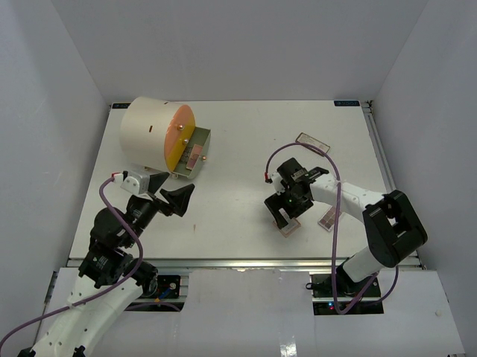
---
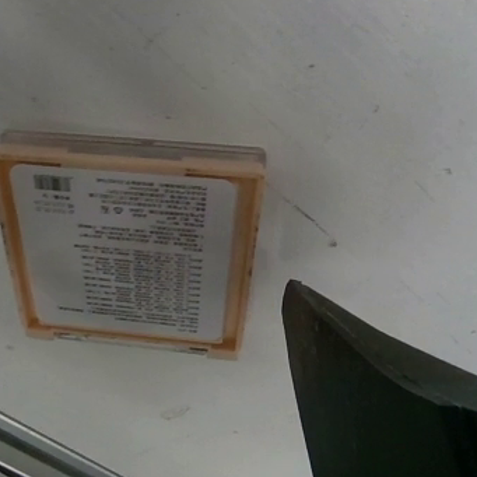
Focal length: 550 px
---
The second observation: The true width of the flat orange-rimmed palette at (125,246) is 7.0 centimetres.
